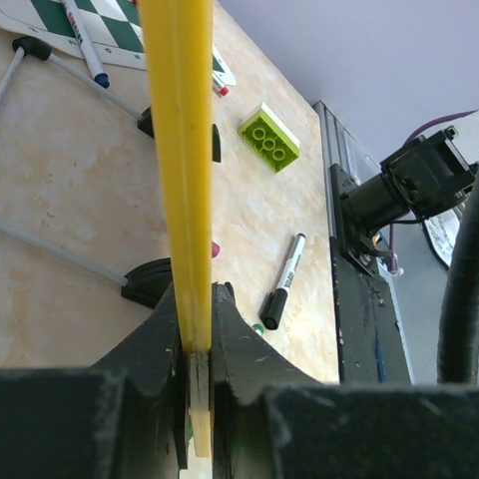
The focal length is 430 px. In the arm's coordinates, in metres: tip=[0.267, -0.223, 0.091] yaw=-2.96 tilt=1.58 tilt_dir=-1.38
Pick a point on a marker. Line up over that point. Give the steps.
Marker: at (86, 45)
Where the gripper would land: (81, 373)
Error right in the image ≈ -0.051 m
Error up in the image ≈ 0.238 m
Image right, in the arm's axes = (cos(yaw), sin(yaw)) = (cos(-2.96), sin(-2.96)) = (-0.984, -0.181)
Image up, in the arm's axes = (-sin(yaw), cos(yaw)) = (0.181, -0.984)
Move = error right · image right + error up · image up = -0.051 · (-0.984, -0.181) + 0.238 · (0.181, -0.984) = (0.093, -0.225) m
Goal = tip + move = (0.267, -0.223) + (0.093, -0.225) = (0.360, -0.448) m
Distance to move = √(0.093² + (-0.225)²) = 0.243 m
Lined up to begin with (within 0.02 m)? 0.243 ≥ 0.02, so no
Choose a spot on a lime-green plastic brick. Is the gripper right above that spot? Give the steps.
Lime-green plastic brick: at (268, 137)
Where the gripper would land: (81, 373)
Error right in the image ≈ 0.157 m
Error up in the image ≈ 0.307 m
Image right, in the arm's axes = (cos(yaw), sin(yaw)) = (cos(-2.96), sin(-2.96)) = (-0.984, -0.181)
Image up, in the arm's axes = (-sin(yaw), cos(yaw)) = (0.181, -0.984)
Move = error right · image right + error up · image up = 0.157 · (-0.984, -0.181) + 0.307 · (0.181, -0.984) = (-0.099, -0.331) m
Goal = tip + move = (0.267, -0.223) + (-0.099, -0.331) = (0.168, -0.554) m
Distance to move = √((-0.099)² + (-0.331)²) = 0.345 m
Lined up (within 0.02 m)? 0.345 ≥ 0.02, so no
